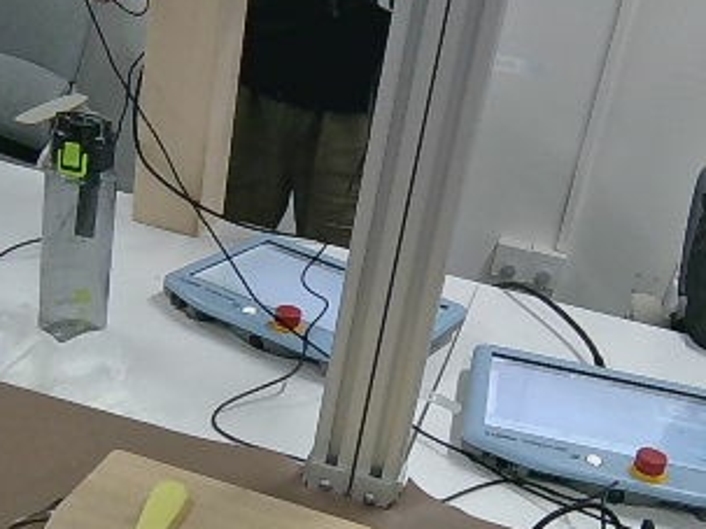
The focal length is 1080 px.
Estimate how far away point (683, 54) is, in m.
2.423
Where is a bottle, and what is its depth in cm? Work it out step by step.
Pixel: (80, 154)
Edge pixels: (74, 334), (81, 111)
Apparent size = √((81 - 74)² + (334 - 111)²) = 223 px
Physical size ≈ 22.5 cm
Depth = focal length · physical size / apparent size = 1080 · 22.5 / 223 = 109.0 cm
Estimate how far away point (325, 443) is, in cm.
74.0
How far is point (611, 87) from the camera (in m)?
2.477
